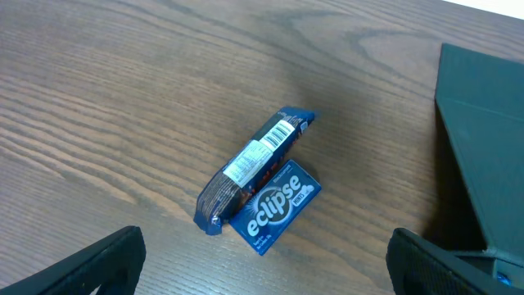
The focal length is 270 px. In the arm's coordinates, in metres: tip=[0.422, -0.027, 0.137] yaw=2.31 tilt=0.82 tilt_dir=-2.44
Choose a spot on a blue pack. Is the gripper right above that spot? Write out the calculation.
Blue pack: pixel (268, 213)
Spot straight below the gripper: (256, 247)
Offset right in the image ≈ 0.009 m
Offset up in the image ≈ 0.025 m
Image right, in the arm's axes = (cos(yaw), sin(yaw)) = (cos(2.31), sin(2.31)) = (-0.674, 0.739)
Image up, in the arm's axes = (-sin(yaw), cos(yaw)) = (-0.739, -0.674)
Move = offset right × image right + offset up × image up = 0.009 × (-0.674, 0.739) + 0.025 × (-0.739, -0.674) = (-0.025, -0.010) m
Goal = tip + move = (0.422, -0.027) + (-0.025, -0.010) = (0.397, -0.037) m
Distance to move = √((-0.025)² + (-0.010)²) = 0.027 m
Lined up (within 0.02 m)? 0.027 ≥ 0.02, so no
